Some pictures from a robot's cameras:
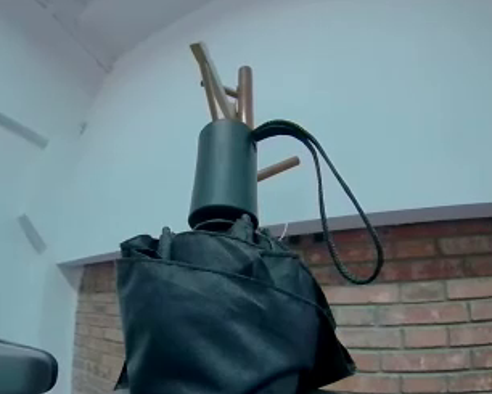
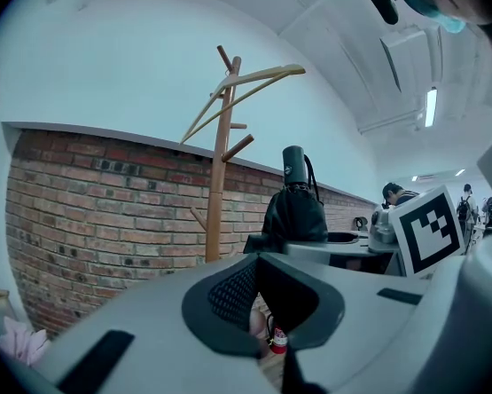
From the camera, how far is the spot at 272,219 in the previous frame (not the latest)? Roughly 62.3 cm from the viewpoint.
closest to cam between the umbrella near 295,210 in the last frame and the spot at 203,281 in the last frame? The spot at 203,281 in the last frame is closer to the camera.
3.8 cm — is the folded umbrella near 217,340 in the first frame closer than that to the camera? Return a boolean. False
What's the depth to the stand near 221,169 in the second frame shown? The stand near 221,169 in the second frame shown sits about 30.9 cm away.
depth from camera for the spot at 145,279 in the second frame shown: Looks like 48.9 cm.
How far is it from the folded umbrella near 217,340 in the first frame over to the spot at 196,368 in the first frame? Approximately 1.1 cm.
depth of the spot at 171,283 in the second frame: 6.6 cm or so.
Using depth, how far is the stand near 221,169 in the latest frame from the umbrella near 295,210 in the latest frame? That's roughly 21.1 cm.
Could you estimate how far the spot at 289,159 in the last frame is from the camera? The camera is 19.0 cm from the spot at 289,159 in the last frame.
